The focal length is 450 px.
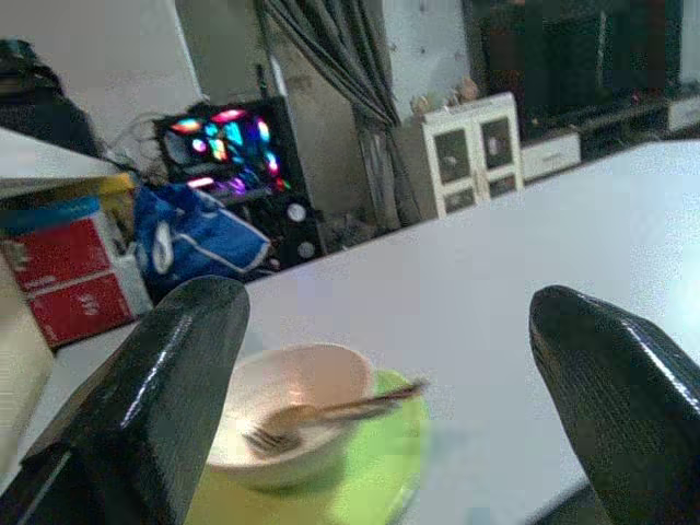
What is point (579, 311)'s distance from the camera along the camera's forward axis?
0.270 feet

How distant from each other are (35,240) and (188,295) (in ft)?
2.883

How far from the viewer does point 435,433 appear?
1.139ft

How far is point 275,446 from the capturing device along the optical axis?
0.340 meters

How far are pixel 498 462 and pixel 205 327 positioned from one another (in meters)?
0.288

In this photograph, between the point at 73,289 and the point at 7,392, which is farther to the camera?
the point at 73,289

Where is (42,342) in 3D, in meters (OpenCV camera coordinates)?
(-0.556, 0.143, 0.785)

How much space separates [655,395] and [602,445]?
1.8cm

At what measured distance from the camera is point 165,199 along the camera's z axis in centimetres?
94.6

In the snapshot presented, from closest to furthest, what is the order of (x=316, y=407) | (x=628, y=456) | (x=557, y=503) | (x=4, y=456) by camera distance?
(x=628, y=456)
(x=557, y=503)
(x=316, y=407)
(x=4, y=456)

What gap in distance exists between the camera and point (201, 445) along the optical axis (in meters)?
0.078

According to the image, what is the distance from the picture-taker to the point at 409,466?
307mm

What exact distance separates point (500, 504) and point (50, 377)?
0.654 m

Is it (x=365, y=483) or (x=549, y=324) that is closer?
(x=549, y=324)

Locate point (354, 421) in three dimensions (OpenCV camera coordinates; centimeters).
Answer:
(0.0, 10.1, 28.3)

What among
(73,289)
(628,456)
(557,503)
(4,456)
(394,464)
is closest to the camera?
(628,456)

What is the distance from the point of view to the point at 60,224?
799 millimetres

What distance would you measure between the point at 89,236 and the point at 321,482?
712 millimetres

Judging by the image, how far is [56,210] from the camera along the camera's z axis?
826 millimetres

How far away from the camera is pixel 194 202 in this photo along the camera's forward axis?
3.207 feet

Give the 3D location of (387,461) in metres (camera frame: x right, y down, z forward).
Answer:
(0.023, 0.141, 0.317)

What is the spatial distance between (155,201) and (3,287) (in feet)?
1.001

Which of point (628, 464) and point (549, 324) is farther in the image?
point (549, 324)
